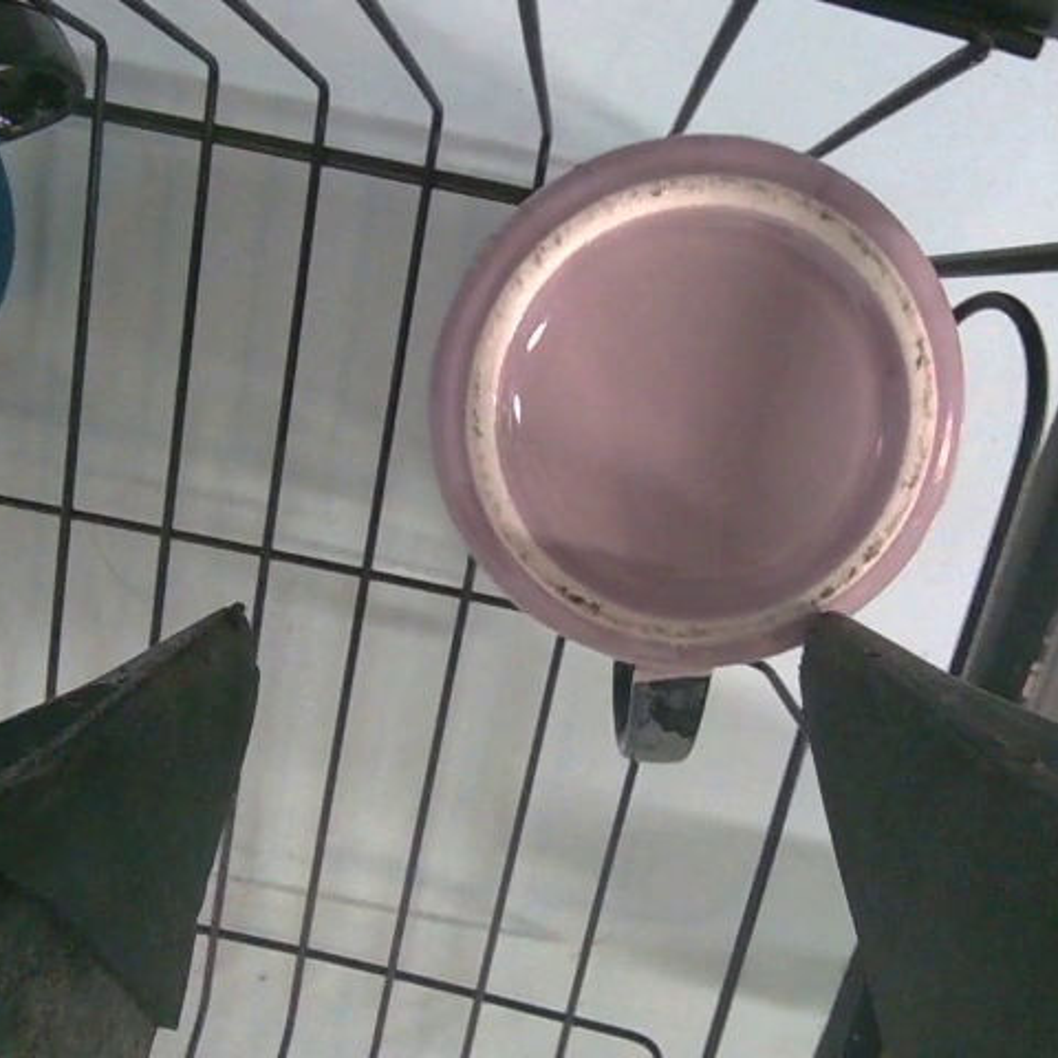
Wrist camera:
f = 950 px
### Please say whether the mauve cup is too wide for gripper fingers that open to 3.5 centimetres.
Yes

### To be horizontally centred in the wrist-camera photo, does the mauve cup need to move right or left?
Left

